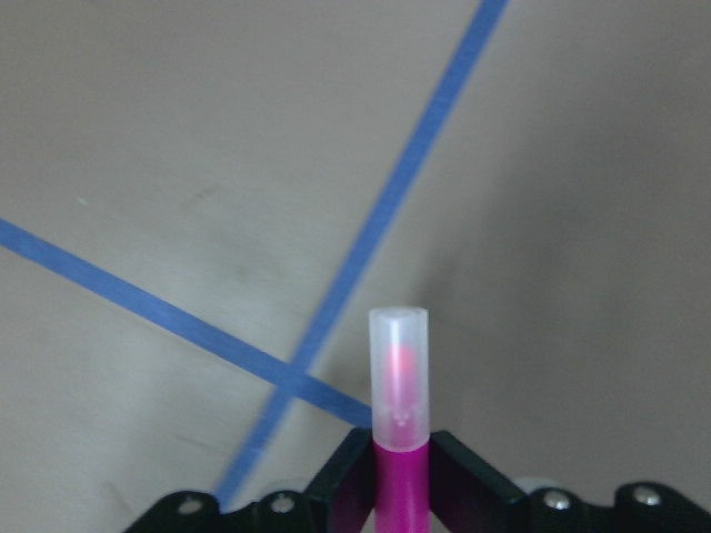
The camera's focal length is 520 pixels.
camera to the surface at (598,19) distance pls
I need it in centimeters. 21.1
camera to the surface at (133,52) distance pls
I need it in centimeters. 21.1
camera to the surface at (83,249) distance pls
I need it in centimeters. 21.2
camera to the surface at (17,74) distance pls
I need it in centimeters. 21.1
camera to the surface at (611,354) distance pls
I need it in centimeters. 21.5
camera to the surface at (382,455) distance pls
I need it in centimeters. 13.7
